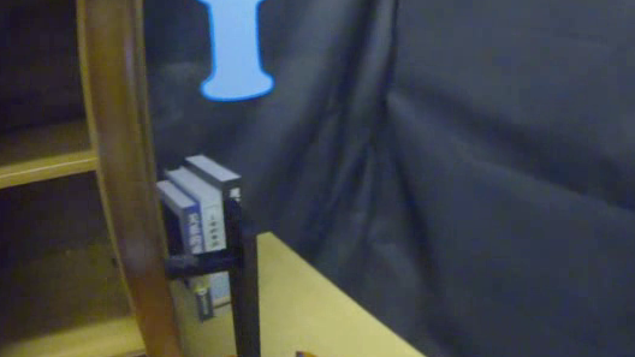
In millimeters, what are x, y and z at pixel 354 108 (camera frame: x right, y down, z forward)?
(110, -229, 1100)

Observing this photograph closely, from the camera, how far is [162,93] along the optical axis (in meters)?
0.744

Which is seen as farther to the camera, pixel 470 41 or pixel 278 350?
pixel 470 41

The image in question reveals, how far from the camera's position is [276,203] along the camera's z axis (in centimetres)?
101.8

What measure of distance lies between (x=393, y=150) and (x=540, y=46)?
21.78 inches

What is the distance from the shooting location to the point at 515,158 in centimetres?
81.5

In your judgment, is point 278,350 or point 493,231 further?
point 493,231

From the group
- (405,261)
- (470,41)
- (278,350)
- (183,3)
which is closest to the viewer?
(278,350)

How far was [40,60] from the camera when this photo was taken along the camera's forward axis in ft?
1.440

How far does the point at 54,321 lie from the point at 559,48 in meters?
1.113

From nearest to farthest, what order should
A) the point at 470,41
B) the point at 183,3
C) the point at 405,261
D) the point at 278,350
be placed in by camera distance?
the point at 278,350 → the point at 183,3 → the point at 470,41 → the point at 405,261

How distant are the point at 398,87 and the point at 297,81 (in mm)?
324

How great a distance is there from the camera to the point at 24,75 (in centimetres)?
43.0

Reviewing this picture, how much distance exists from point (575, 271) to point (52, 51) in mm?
1083

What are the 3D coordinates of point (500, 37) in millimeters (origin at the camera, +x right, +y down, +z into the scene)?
(458, -390, 812)

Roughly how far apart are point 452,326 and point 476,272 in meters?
0.201

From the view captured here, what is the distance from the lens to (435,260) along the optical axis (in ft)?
3.310

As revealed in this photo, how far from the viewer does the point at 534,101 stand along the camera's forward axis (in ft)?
2.499

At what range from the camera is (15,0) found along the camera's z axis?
310 millimetres

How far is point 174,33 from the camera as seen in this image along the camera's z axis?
2.393 ft

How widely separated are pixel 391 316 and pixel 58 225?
101.1cm

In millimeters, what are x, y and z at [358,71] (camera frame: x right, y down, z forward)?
(127, -353, 1083)

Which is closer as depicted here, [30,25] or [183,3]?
[30,25]
